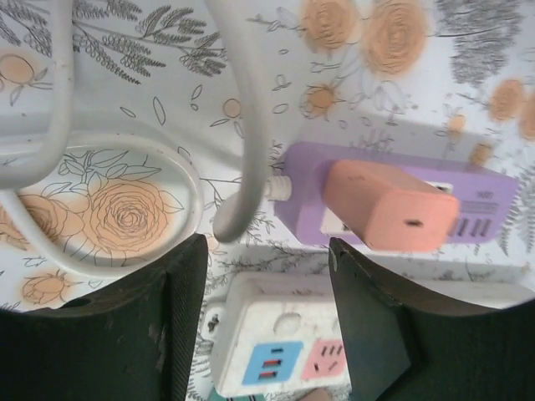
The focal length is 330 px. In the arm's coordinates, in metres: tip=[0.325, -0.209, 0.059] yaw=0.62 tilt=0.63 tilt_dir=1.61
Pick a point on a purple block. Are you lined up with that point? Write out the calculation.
Purple block: at (486, 192)
Where the gripper would land if lowered straight down: (239, 209)
Gap right in the image ~ 0.152 m
Gap up in the image ~ 0.002 m
Image right, in the arm's axes = (cos(yaw), sin(yaw)) = (cos(0.62), sin(0.62)) = (0.814, 0.581)
Image up, in the arm's axes = (-sin(yaw), cos(yaw)) = (-0.581, 0.814)
Move = gap right * image right + gap up * image up = 0.152 * (0.814, 0.581) + 0.002 * (-0.581, 0.814) = (0.123, 0.090) m
Target = tip + move = (0.325, -0.209) + (0.123, 0.090) = (0.448, -0.119) m
Distance to move = sqrt(0.123**2 + 0.090**2) = 0.152 m
Lined up (within 0.02 m)? 0.152 >= 0.02, so no
